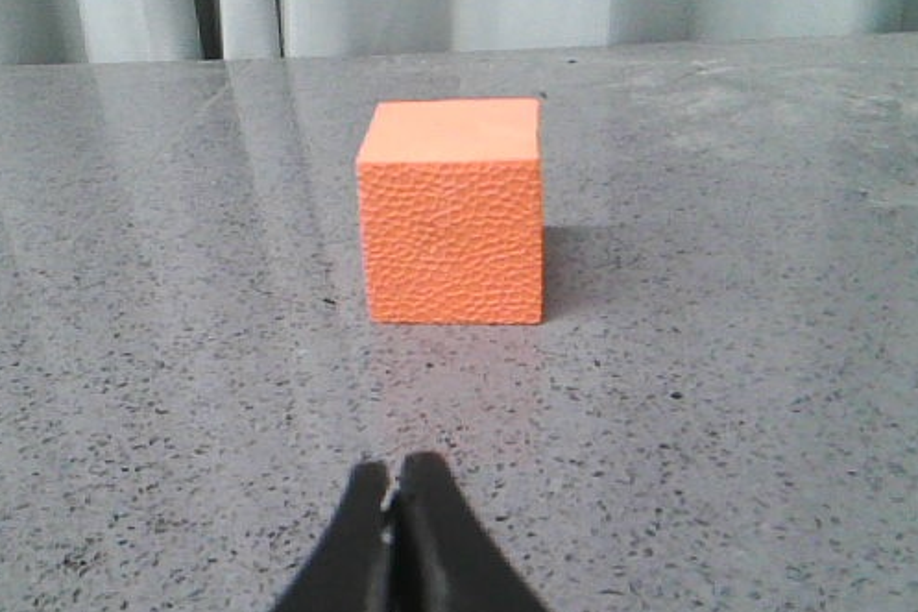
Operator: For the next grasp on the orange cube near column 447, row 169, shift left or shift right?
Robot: Right
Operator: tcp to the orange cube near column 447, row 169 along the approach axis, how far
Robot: 7.1 in
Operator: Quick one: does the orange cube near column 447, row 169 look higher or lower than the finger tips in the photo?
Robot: Higher
